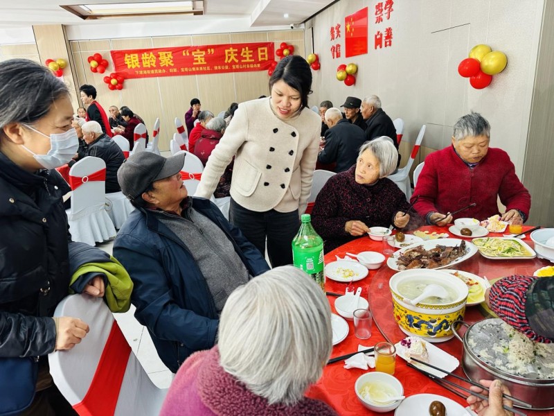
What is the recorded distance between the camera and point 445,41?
3.93 metres

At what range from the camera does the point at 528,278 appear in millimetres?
883

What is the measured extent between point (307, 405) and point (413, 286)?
0.64 metres

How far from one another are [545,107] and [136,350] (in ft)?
11.7

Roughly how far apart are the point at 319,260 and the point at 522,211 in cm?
148

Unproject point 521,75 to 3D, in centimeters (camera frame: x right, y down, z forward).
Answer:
(203, -110, 299)

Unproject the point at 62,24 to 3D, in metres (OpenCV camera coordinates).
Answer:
(-5.12, -4.38, 8.61)

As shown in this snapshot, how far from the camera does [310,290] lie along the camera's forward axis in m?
0.66

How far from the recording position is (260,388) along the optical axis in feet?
2.04

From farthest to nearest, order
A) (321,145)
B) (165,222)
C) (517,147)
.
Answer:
1. (321,145)
2. (517,147)
3. (165,222)

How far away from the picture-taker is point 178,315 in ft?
4.17

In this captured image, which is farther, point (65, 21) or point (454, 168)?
point (65, 21)

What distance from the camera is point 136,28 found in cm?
902

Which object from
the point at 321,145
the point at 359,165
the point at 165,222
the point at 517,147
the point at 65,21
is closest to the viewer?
the point at 165,222

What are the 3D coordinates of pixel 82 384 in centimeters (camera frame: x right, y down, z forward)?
(-47, 43, 87)

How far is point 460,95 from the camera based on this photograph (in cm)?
381

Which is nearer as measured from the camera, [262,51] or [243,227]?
[243,227]

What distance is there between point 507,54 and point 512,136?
71 centimetres

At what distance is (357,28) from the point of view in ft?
20.1

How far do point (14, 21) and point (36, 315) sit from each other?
9.26m

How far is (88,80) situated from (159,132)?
2.11 metres

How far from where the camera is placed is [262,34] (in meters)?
9.39

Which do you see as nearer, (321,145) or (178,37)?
(321,145)
